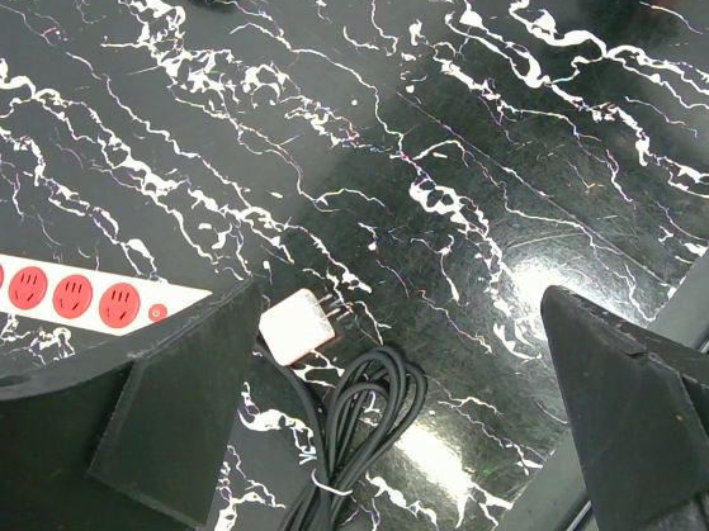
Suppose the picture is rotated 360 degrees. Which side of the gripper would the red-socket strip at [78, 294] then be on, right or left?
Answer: Left
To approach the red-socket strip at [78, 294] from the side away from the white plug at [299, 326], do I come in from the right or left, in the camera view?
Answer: Left
